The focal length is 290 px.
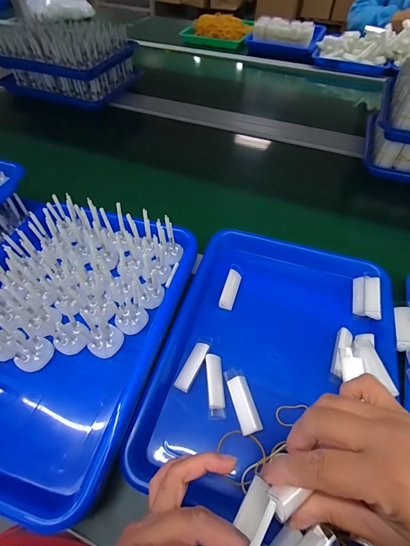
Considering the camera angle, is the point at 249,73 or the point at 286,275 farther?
the point at 249,73

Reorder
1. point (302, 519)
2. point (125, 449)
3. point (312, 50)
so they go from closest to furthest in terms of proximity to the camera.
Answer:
point (302, 519) → point (125, 449) → point (312, 50)

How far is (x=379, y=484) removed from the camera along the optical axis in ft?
0.470

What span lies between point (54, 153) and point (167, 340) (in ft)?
2.019

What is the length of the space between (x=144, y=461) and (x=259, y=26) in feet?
4.198

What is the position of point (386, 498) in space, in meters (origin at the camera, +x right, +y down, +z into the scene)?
(0.089, 0.111, 0.141)

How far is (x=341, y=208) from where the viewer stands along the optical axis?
0.715 meters

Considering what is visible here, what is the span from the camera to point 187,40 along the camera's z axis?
1.081m

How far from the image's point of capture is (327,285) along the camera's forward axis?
0.412 metres

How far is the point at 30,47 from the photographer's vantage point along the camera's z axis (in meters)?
0.683

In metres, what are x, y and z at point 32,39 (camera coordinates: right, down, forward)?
(-0.412, -0.559, 0.684)

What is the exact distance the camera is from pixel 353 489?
5.84 inches

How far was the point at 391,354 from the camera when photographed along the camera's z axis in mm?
318

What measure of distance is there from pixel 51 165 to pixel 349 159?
2.354 ft

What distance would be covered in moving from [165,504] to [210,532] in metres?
0.038

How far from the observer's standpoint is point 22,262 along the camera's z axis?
1.159 feet

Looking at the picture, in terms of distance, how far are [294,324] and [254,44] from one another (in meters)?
1.081

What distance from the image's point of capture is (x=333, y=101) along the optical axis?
41.79 inches

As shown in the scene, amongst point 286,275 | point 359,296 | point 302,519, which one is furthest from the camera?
point 286,275

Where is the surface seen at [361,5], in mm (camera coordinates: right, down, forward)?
(620, -1063, 1135)

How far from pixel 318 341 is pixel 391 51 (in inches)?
40.16

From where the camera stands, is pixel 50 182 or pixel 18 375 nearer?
pixel 18 375
